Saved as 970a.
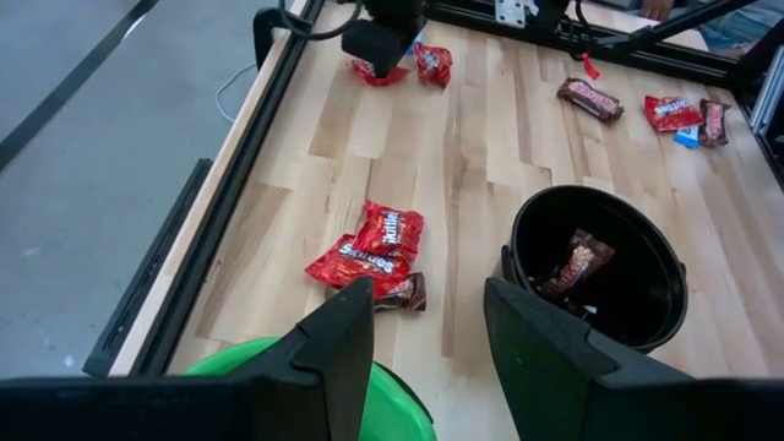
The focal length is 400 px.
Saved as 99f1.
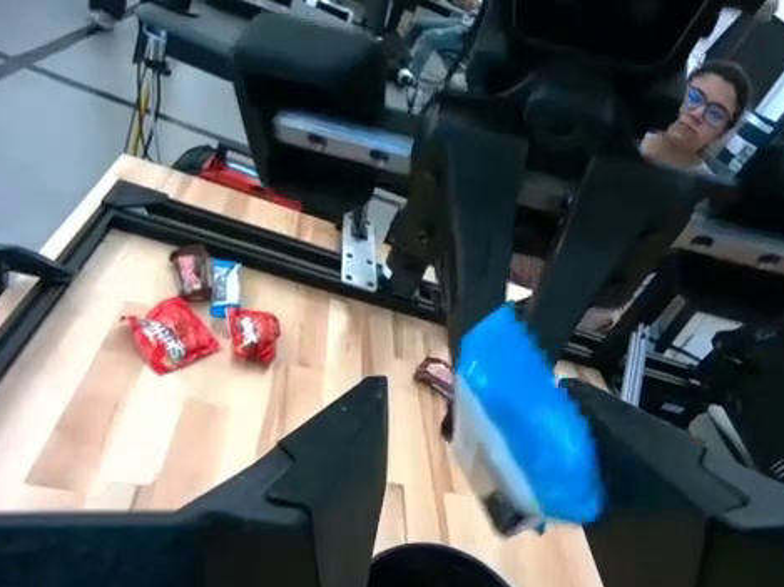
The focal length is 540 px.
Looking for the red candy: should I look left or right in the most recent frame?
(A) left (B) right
A
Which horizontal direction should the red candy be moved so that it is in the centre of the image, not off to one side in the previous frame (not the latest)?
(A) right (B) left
B
